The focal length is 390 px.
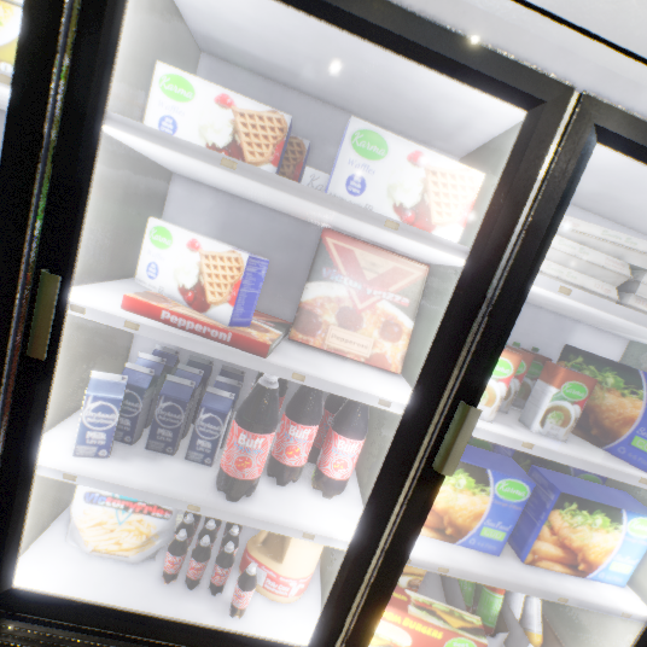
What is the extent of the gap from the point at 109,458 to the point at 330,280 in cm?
85

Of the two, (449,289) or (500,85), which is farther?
(449,289)

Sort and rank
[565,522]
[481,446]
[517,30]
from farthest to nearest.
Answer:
[481,446] > [565,522] > [517,30]

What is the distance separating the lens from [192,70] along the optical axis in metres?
1.40

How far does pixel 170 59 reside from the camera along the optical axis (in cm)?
122

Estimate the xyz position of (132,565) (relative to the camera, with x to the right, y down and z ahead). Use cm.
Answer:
(-65, 83, 128)

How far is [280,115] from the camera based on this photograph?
3.67 feet

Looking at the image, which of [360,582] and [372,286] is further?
[372,286]

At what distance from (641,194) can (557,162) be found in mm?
617

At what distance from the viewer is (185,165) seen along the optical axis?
3.65ft

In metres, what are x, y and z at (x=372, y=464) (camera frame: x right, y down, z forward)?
(0.17, 0.50, 1.32)

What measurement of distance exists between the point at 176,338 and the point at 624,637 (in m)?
1.80

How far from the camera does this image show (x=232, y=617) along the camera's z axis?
121 centimetres

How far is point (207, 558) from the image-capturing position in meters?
1.25

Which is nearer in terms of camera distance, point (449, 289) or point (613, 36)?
point (613, 36)

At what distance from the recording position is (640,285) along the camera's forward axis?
3.82 feet

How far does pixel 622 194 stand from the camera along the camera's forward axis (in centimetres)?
130

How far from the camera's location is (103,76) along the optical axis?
0.82 m

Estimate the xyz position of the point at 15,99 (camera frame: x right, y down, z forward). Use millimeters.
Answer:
(-618, -446, 827)

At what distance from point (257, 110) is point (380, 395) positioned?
0.85 meters

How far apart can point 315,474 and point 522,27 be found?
1.27m

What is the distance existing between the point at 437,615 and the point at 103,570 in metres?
1.12

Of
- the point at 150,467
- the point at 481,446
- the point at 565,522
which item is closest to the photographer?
the point at 150,467
